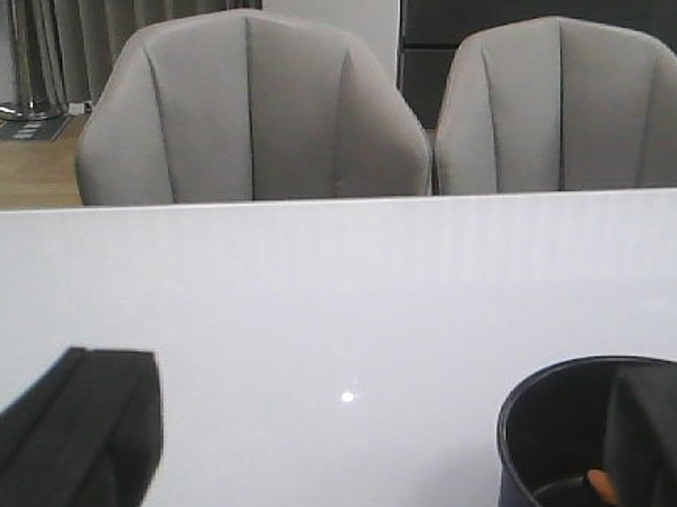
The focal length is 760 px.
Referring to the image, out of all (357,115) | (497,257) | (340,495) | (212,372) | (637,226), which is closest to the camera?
(340,495)

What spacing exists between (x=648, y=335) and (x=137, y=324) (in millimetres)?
425

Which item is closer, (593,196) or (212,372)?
(212,372)

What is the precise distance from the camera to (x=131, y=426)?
0.09 meters

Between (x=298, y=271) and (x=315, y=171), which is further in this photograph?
(x=315, y=171)

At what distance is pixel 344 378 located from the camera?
572 millimetres

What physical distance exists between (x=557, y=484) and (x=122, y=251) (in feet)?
1.59

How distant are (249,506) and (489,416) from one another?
0.17 meters

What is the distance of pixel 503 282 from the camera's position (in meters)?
0.72

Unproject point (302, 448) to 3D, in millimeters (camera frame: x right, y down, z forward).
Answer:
(-23, 126, 501)

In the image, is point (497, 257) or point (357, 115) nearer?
point (497, 257)

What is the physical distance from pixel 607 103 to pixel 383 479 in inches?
35.83

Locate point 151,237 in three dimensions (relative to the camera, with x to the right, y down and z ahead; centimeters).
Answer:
(-19.0, -1.7, 79.9)

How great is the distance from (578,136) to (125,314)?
83.1 cm

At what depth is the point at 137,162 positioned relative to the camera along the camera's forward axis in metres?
1.06

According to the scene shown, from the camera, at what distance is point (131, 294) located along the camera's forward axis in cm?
69.0

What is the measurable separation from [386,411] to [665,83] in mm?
876

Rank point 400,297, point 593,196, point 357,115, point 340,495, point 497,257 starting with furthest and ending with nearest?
point 357,115 > point 593,196 > point 497,257 > point 400,297 > point 340,495

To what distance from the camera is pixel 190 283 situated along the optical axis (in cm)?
70.9

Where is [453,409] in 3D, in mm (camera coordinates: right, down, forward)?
(81, 110, 536)

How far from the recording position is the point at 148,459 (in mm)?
98

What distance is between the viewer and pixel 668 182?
1.17m

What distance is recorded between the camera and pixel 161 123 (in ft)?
3.58
